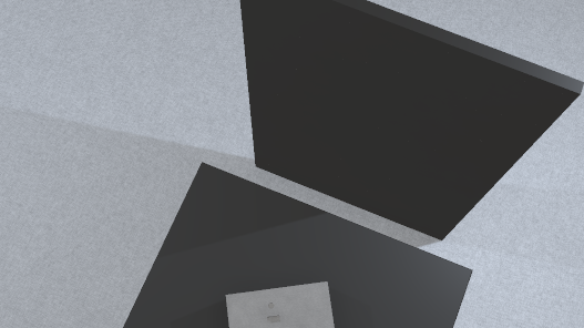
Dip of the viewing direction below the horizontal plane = 70 deg
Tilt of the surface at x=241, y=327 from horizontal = 0 deg
